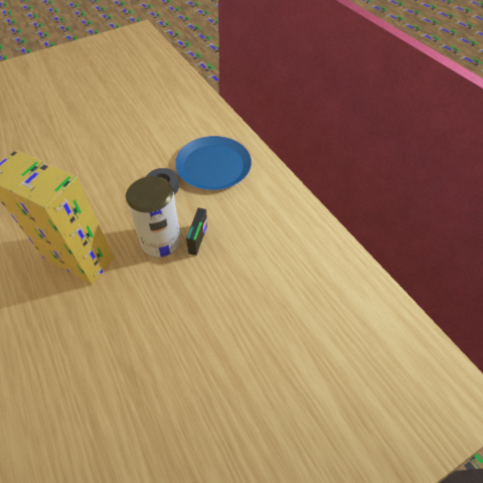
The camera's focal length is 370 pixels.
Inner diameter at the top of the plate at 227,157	140 mm
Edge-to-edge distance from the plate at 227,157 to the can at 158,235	88 mm
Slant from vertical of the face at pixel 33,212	0 deg
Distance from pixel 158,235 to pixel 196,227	62 mm
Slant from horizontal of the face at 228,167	0 deg
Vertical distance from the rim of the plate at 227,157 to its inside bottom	10 mm
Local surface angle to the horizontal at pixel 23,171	0 deg
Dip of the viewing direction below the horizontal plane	56 deg
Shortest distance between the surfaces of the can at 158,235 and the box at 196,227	18 mm
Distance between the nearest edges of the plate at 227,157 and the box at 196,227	68 mm
